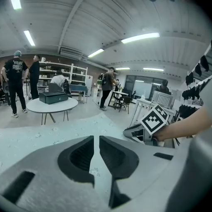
1. Please determine whether the spot at pixel (82, 90) is closer to the camera than the spot at pixel (132, 70). Yes or no?
Yes.
2. How far would I have to move to get from the spot at pixel (82, 90) to the spot at pixel (126, 114) in a straight line?
2.10m.
3. closer to camera: the spot at pixel (69, 71) or the spot at pixel (126, 114)?
The spot at pixel (126, 114).
4. I'd like the distance from the camera to the spot at pixel (129, 117).
2.30m.
5. Please compute the straight-line distance between the spot at pixel (129, 117) and the spot at pixel (132, 70).
4.61m.
